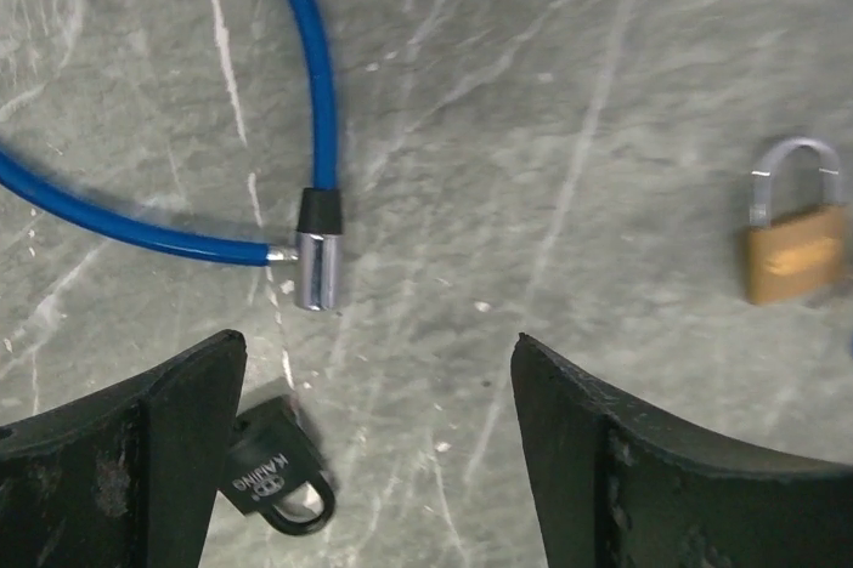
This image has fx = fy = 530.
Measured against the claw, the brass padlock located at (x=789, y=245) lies right.
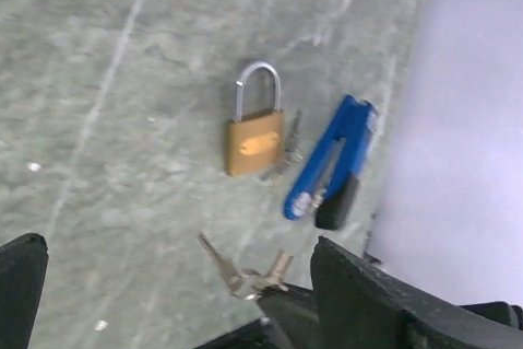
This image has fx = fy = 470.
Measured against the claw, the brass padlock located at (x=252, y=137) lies right.
